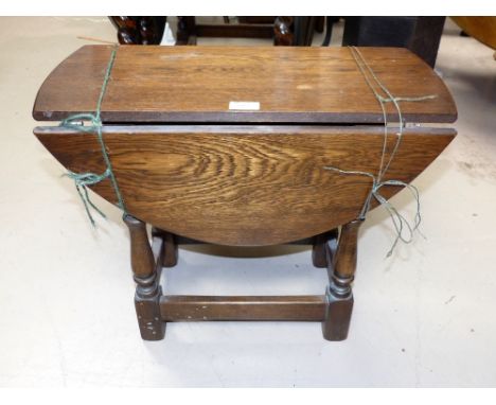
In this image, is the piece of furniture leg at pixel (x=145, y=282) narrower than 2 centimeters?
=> No.
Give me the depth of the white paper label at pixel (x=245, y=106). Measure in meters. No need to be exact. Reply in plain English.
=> From the viewpoint of this photo, the white paper label at pixel (x=245, y=106) is 1.11 meters away.
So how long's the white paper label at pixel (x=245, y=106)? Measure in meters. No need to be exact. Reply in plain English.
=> From one end to the other, the white paper label at pixel (x=245, y=106) is roughly 0.04 meters.
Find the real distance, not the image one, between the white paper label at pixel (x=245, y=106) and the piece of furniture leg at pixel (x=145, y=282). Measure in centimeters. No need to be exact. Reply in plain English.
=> The direct distance between the white paper label at pixel (x=245, y=106) and the piece of furniture leg at pixel (x=145, y=282) works out to 37 centimeters.
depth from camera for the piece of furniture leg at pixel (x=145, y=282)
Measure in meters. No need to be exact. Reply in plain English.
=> In camera coordinates, the piece of furniture leg at pixel (x=145, y=282) has a depth of 1.28 meters.
